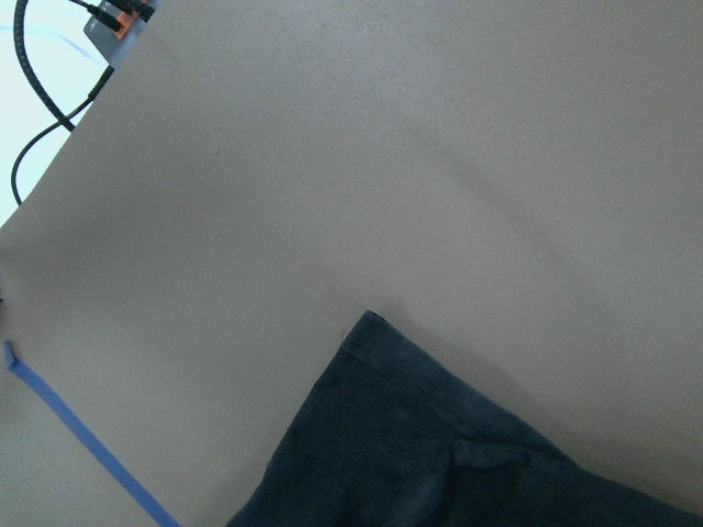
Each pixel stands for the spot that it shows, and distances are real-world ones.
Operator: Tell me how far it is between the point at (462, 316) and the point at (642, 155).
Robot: The Euclidean distance from the point at (462, 316) to the point at (642, 155) measures 11.3 centimetres.
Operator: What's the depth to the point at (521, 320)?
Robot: The distance from the camera to the point at (521, 320) comes out to 25.1 centimetres.
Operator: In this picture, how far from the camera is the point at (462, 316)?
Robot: Seen from the camera, the point at (462, 316) lies at a depth of 25.7 centimetres.
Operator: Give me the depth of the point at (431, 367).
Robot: The depth at the point at (431, 367) is 25.5 centimetres.
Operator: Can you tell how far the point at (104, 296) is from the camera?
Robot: From the lens, the point at (104, 296) is about 29.8 centimetres away.
